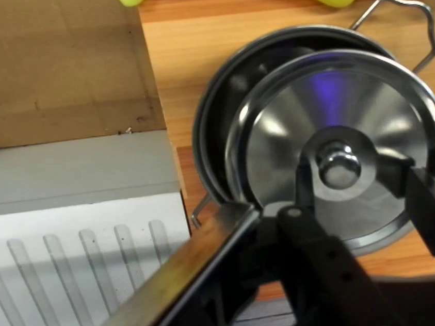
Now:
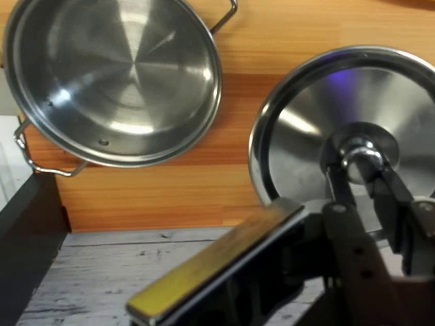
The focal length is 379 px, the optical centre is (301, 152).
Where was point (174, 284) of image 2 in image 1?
on the gripper
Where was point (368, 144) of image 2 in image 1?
moved
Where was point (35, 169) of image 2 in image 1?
hidden
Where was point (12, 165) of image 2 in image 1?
[172, 243]
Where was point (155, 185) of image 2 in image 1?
hidden
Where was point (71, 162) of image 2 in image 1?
hidden
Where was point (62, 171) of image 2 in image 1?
hidden
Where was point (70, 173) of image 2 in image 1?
hidden
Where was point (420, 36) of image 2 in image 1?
out of view
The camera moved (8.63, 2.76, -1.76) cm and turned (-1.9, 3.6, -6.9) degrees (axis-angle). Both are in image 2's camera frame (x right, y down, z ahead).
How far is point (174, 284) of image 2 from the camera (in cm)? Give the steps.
Same point in image 1: it moves with the camera, so can't triangulate
Depth by eye ≈ 8.8 cm
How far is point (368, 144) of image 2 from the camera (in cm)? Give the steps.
Same point in image 1: it moved, so can't triangulate
Depth by eye ≈ 16.6 cm
